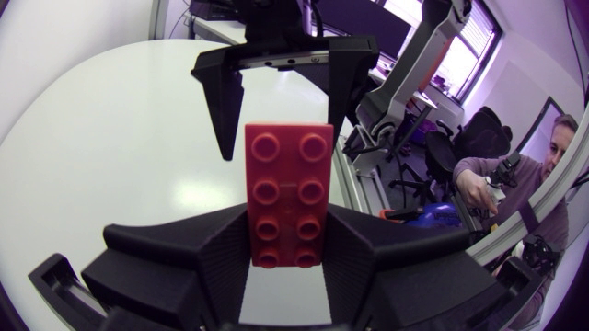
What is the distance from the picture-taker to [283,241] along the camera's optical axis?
85 millimetres

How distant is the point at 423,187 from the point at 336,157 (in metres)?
1.59

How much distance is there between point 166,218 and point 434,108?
6.270ft

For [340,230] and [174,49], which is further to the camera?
[174,49]

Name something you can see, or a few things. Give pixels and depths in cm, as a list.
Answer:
- red brick [287, 197]: 8.0 cm

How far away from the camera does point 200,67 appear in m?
0.15

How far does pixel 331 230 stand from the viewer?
0.08m

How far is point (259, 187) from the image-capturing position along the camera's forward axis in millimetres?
77

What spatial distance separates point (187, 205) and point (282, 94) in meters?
0.43

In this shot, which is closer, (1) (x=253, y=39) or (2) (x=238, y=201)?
(1) (x=253, y=39)

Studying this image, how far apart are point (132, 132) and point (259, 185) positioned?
37.9cm

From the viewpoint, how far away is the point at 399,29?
149.5 centimetres

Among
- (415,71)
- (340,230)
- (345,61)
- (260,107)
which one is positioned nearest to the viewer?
(340,230)

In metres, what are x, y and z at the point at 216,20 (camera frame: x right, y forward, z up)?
(-0.411, 1.046, 0.781)

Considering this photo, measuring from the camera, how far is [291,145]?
0.07 meters

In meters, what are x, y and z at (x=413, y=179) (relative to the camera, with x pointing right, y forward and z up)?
(1.298, 1.804, -0.303)

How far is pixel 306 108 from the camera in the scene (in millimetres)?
587

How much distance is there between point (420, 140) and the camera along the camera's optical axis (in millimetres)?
2331
